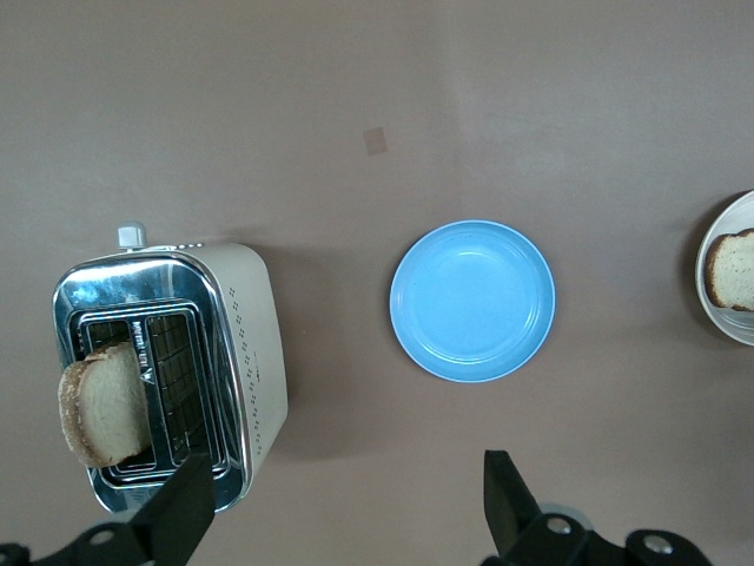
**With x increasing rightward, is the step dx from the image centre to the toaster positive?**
No.

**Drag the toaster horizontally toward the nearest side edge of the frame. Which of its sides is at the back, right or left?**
Right.

